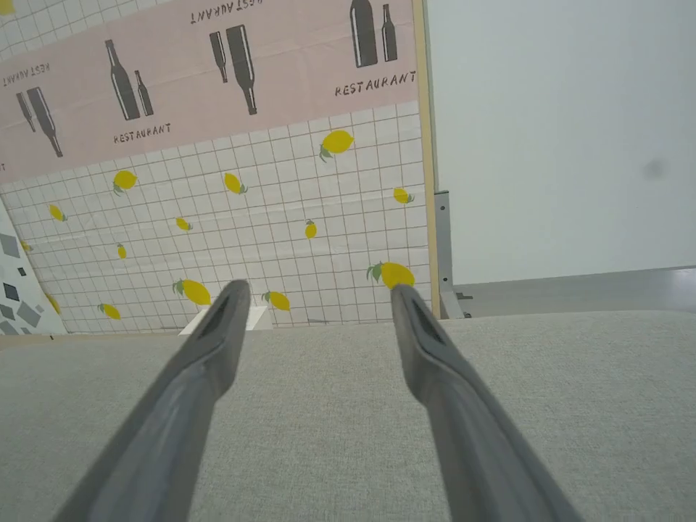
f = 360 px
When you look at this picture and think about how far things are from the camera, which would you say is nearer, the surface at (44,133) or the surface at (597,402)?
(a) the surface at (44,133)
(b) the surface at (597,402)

b

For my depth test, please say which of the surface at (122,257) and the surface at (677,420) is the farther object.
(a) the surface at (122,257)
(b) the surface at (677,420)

a

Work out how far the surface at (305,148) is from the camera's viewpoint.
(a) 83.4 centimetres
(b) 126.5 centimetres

a

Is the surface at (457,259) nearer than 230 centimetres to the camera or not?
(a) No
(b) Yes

b

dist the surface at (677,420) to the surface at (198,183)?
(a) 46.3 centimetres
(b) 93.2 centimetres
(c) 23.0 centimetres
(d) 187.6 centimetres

b

